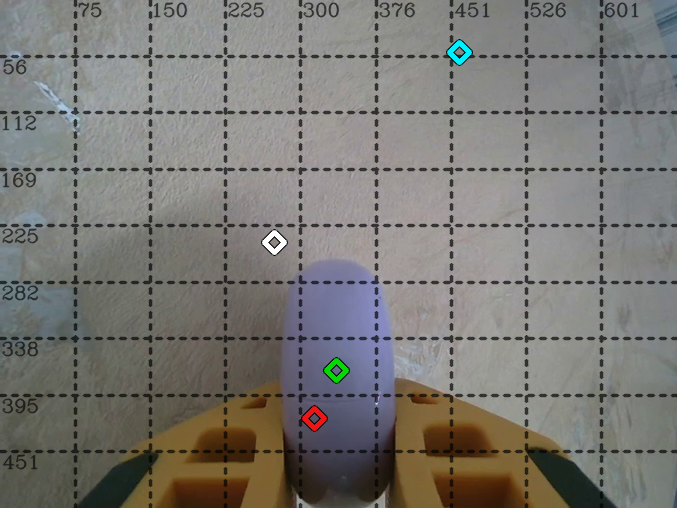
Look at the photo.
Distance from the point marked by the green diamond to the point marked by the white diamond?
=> ~2.3 in
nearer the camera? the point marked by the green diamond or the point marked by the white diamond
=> the point marked by the green diamond
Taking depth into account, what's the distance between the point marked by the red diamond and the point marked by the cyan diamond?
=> ~7.1 in
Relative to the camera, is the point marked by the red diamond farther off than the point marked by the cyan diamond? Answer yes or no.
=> no
